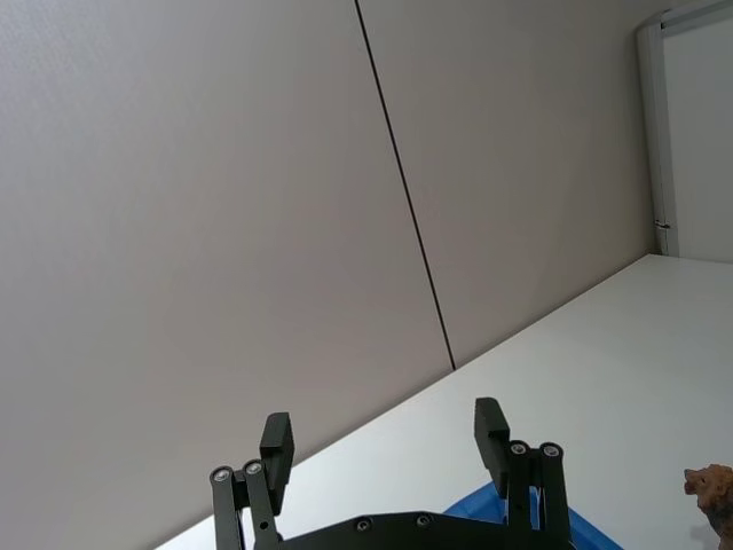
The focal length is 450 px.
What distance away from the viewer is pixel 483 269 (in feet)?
1.983

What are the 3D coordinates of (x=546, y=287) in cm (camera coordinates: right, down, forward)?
(26.3, 2.7, 66.3)

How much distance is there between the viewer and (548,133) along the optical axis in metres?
0.618

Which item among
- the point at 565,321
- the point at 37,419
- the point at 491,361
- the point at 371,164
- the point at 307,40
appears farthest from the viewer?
the point at 565,321

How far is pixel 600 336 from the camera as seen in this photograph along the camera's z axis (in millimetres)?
578

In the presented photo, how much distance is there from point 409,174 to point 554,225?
10.04 inches

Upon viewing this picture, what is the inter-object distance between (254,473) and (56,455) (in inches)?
14.24

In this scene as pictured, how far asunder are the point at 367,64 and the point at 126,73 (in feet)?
0.782

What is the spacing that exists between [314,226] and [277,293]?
0.270ft

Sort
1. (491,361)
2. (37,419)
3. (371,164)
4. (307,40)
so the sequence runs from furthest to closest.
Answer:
1. (491,361)
2. (371,164)
3. (307,40)
4. (37,419)

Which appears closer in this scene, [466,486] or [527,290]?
[466,486]

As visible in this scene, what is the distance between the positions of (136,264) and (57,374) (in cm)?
11.7

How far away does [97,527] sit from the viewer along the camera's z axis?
16.76 inches

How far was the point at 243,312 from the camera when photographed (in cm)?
46.6

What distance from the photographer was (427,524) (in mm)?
130

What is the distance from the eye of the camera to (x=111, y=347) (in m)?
0.414

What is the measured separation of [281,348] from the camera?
1.611ft

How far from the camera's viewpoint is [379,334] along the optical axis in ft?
1.790

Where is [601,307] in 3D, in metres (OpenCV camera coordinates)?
(0.333, 0.056, 0.640)

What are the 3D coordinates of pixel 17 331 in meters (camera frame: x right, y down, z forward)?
(-0.297, 0.053, 0.378)

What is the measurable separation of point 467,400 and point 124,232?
0.408 metres

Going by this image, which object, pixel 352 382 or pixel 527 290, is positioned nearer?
pixel 352 382

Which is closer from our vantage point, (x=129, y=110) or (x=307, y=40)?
(x=129, y=110)
